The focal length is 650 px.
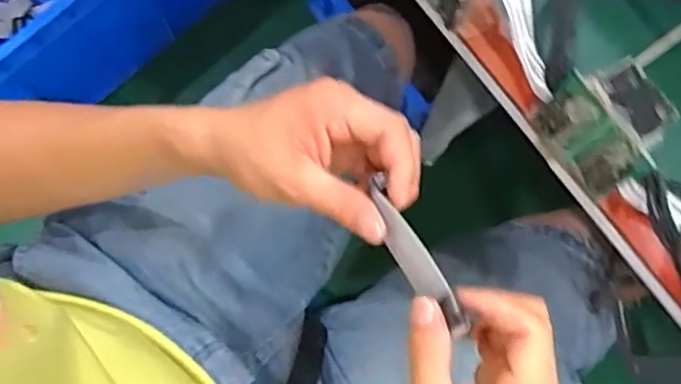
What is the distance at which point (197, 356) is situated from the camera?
45.9 cm

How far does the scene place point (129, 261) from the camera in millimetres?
508

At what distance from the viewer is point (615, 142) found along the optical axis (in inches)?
13.83

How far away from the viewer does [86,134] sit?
0.42 m

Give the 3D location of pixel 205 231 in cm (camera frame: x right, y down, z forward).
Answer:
(-10.8, 3.2, 52.4)

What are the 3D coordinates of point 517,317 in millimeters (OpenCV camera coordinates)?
(89, 64, 331)

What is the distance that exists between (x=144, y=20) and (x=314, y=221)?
2.303 ft

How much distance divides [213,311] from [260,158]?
193mm

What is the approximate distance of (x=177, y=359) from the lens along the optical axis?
0.44m

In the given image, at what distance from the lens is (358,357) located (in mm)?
529

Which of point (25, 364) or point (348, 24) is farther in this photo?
point (348, 24)

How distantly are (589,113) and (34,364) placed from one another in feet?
1.01

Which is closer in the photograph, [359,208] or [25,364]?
[25,364]

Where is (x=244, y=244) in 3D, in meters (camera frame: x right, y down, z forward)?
(-0.081, 0.044, 0.551)

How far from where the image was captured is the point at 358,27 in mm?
665

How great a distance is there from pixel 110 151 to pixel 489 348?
268 millimetres

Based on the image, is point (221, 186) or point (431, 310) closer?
point (431, 310)

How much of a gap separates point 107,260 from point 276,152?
20.5 cm

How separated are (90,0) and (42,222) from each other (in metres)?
0.56

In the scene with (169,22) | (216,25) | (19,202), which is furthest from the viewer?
(216,25)

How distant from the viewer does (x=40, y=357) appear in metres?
0.32

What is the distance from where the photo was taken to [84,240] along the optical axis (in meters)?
0.51

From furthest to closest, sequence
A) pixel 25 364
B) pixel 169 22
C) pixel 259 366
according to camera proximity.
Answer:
pixel 169 22, pixel 259 366, pixel 25 364
